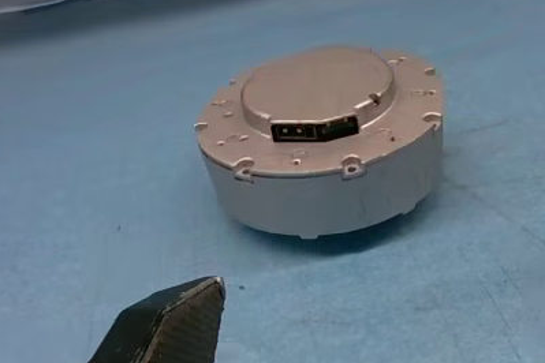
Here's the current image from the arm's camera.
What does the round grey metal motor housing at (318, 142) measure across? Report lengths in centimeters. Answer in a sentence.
Width-wise, the round grey metal motor housing at (318, 142) comes in at 8.8 cm.
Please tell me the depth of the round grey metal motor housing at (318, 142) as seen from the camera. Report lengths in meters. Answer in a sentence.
Along the camera's viewing axis, the round grey metal motor housing at (318, 142) is 0.192 m out.
